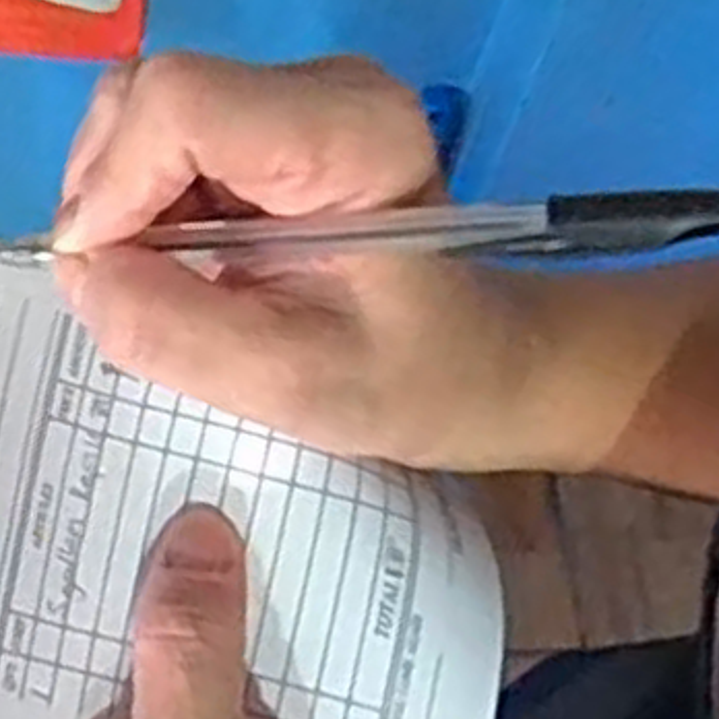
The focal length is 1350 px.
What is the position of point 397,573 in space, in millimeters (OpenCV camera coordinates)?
(7, 45, 302)

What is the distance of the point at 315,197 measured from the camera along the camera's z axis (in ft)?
0.835

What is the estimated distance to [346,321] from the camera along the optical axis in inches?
10.28

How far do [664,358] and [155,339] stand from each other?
0.419 feet

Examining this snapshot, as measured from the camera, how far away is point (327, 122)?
0.249m

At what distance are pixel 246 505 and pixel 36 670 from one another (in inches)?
2.22

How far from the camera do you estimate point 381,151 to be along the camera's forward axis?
25.4 centimetres

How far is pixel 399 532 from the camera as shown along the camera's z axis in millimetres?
305

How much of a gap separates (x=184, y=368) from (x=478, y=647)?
95 millimetres

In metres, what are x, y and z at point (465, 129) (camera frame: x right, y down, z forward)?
(0.085, -0.187, 1.104)

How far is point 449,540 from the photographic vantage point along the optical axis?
312 millimetres

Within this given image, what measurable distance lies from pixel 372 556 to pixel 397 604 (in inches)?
0.43

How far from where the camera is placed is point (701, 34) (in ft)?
3.267

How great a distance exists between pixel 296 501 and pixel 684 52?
0.801 m

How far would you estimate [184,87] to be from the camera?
237 mm

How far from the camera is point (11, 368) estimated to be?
11.08 inches

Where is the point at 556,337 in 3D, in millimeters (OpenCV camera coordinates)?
(42, -6, 308)
